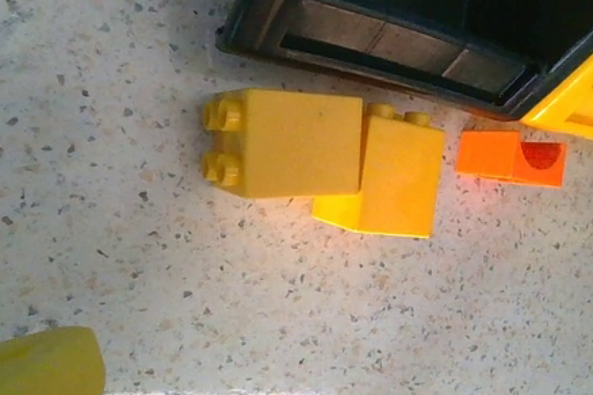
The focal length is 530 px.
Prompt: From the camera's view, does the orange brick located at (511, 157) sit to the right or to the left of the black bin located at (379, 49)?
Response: right

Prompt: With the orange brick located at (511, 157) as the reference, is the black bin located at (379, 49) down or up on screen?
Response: up

